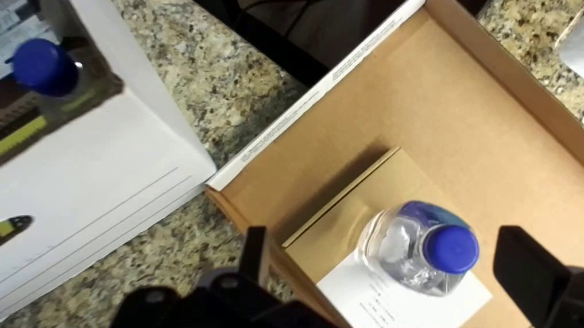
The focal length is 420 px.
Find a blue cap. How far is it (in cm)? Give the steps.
Position in the image: (43, 66)
Endpoints: (34, 90), (57, 46)
Apparent size = sqrt((57 - 34)^2 + (90 - 46)^2) = 50 px
Real size: about 2.9 cm
Distance from the camera = focal length * real size / apparent size = 420 * 2.9 / 50 = 24.4 cm
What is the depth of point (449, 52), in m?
0.47
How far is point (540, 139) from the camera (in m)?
0.46
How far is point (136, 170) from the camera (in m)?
0.30
